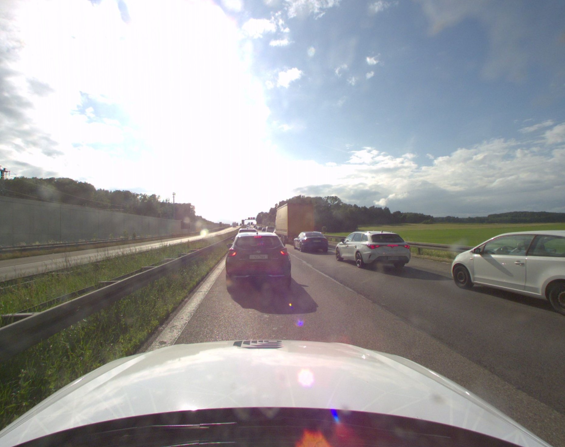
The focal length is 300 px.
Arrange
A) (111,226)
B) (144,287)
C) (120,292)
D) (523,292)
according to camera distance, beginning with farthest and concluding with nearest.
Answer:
(111,226)
(523,292)
(144,287)
(120,292)

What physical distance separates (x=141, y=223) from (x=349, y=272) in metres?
65.2

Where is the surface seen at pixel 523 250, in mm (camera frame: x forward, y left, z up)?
(6492, -4810, -539)

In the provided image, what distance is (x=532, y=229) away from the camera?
21.5ft

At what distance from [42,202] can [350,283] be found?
39.7m

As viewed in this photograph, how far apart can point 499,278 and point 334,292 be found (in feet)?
11.3

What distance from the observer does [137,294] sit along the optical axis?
17.4 ft

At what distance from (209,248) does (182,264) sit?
6511 millimetres

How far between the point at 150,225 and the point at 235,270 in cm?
7232

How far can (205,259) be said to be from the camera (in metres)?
12.8

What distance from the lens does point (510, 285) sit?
6.59 metres

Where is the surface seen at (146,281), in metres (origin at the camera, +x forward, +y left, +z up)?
(5.72, 2.78, -1.15)

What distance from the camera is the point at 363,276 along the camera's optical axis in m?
9.57

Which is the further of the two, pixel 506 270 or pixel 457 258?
pixel 457 258

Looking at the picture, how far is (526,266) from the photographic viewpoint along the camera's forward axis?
6259 mm

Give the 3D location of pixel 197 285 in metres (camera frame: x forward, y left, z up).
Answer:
(8.16, 2.45, -1.72)

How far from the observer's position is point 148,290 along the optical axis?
18.5 ft

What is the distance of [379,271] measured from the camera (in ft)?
34.9

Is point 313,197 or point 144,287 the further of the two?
point 313,197

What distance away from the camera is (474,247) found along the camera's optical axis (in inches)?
291

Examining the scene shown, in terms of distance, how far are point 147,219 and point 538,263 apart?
7423 cm

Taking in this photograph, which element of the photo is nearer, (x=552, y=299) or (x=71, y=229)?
(x=552, y=299)

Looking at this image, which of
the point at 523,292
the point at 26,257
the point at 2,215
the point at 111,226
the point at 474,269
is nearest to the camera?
the point at 523,292
